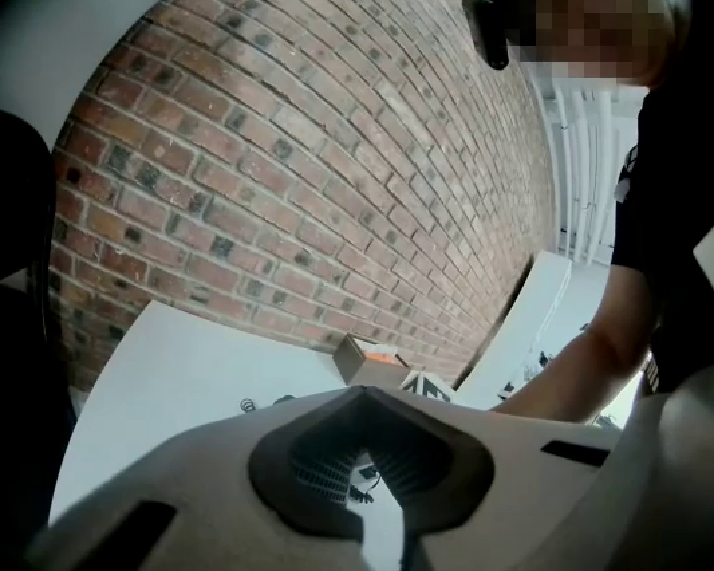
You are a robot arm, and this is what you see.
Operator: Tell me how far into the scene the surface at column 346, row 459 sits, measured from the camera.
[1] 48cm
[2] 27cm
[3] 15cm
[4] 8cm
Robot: [4] 8cm
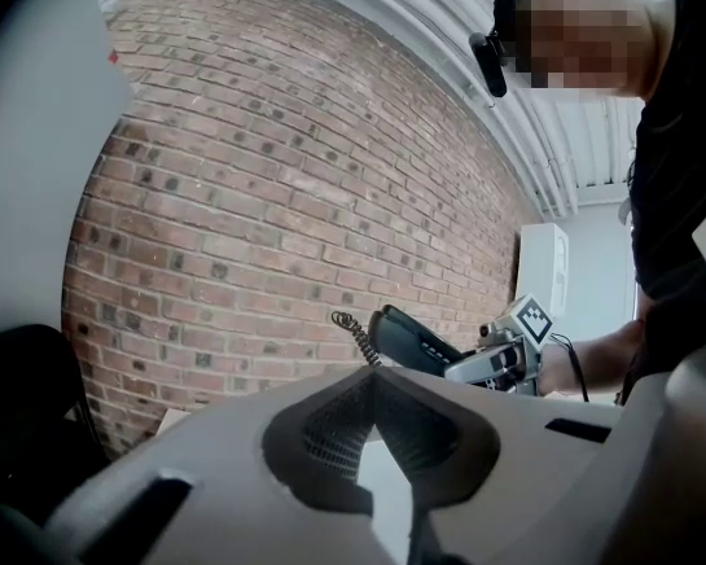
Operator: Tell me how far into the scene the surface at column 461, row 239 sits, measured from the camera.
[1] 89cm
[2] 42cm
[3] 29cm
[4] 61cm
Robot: [1] 89cm
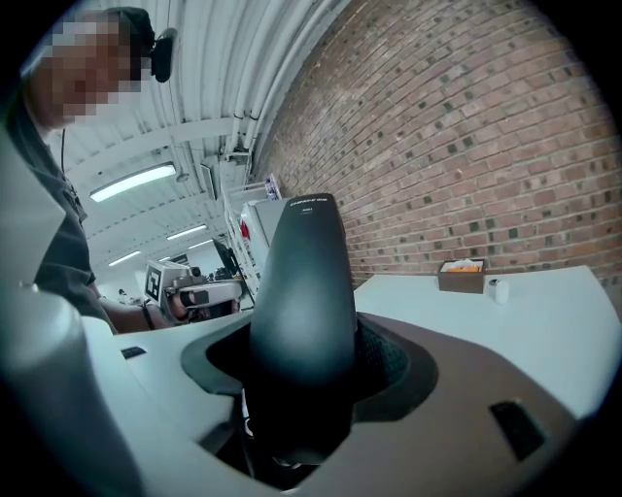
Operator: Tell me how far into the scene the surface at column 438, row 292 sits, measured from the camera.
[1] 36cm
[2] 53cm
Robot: [2] 53cm
